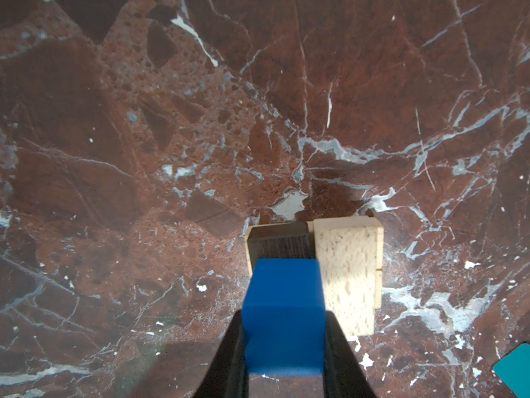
Q: teleop here, will the blue cube at (283, 305) fit between the pads at 2 in open?
[1] Yes
[2] No
A: 1
Q: depth of the blue cube at (283, 305)
[1] 2 in
[2] 5 in
[3] 3 in
[4] 1 in
A: 3
